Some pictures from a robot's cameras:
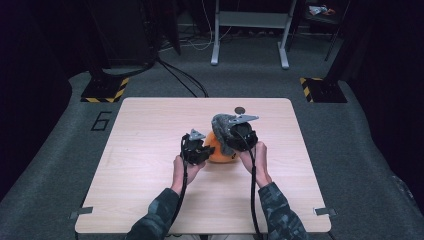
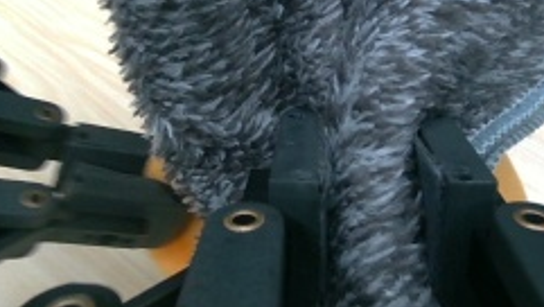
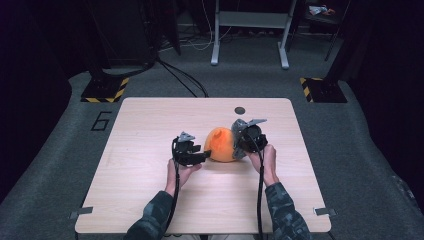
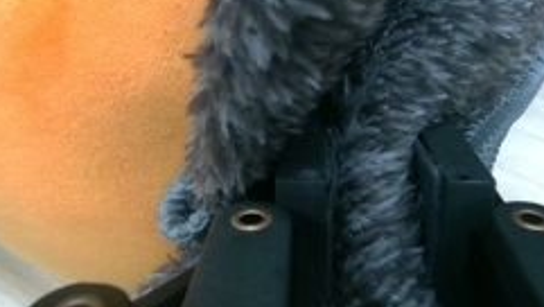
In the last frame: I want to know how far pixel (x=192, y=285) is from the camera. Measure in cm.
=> 6.1
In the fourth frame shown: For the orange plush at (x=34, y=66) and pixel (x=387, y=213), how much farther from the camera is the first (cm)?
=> 3.4
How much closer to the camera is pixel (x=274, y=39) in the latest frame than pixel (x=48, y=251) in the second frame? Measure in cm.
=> 17.9
